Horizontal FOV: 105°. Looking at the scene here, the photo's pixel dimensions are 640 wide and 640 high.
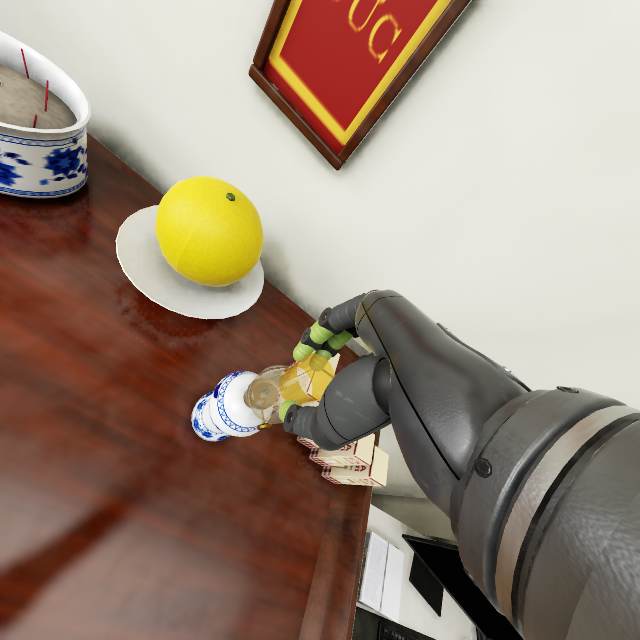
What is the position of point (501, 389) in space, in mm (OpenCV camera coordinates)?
(52, 20, 69)

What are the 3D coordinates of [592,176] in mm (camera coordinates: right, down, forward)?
(345, -182, 308)

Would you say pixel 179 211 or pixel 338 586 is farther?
pixel 338 586

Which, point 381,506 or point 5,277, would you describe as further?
point 381,506

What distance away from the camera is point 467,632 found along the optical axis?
1.102 metres

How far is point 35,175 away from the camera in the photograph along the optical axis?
32.4 centimetres

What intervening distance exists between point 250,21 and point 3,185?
0.386 meters

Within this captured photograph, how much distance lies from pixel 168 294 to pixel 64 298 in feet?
0.422

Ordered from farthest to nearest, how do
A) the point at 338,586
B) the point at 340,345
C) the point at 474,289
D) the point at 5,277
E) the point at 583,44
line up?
1. the point at 474,289
2. the point at 338,586
3. the point at 5,277
4. the point at 583,44
5. the point at 340,345

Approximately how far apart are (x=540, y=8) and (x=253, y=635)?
77.0 centimetres

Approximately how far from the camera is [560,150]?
0.302 metres

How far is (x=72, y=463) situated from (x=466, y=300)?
63.5cm

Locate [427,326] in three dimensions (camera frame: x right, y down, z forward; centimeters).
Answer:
(4.5, 0.3, 10.1)

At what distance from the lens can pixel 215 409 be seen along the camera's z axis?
0.283m

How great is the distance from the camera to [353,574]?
36.5 cm

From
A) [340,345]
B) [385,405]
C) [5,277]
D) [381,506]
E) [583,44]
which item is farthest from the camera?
[381,506]

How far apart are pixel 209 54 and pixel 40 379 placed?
18.97 inches

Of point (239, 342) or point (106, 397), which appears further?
point (239, 342)

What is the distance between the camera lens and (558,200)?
0.334 meters

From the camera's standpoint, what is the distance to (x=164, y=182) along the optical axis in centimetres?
50.6

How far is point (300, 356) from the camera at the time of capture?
19.5cm

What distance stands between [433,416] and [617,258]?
510 mm

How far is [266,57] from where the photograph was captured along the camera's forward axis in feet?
1.027
